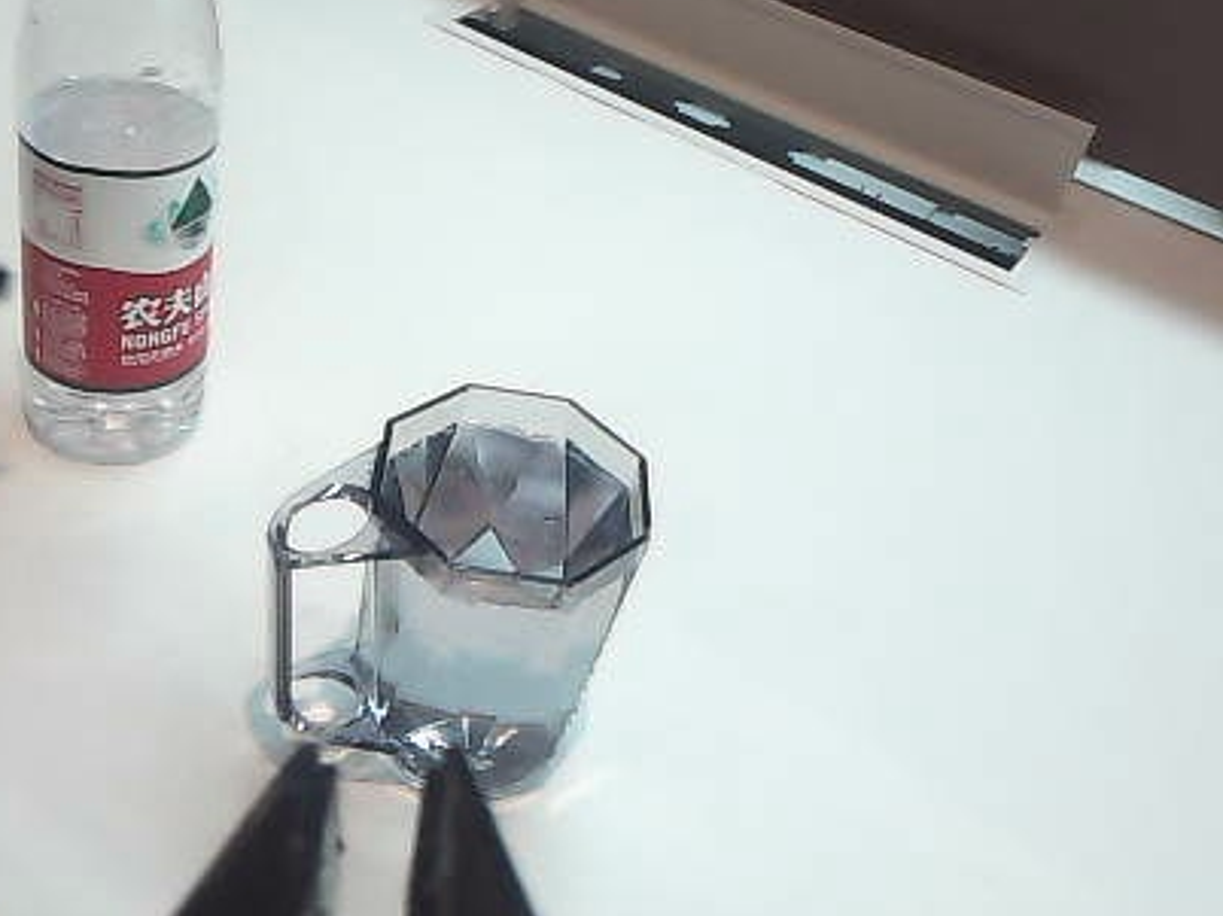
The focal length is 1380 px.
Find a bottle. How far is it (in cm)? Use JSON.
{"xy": [120, 31], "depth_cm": 41.4}
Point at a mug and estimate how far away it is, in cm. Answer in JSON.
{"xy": [506, 534], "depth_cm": 42.2}
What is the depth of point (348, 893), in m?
0.389
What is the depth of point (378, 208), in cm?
69.6
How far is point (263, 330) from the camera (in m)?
0.595
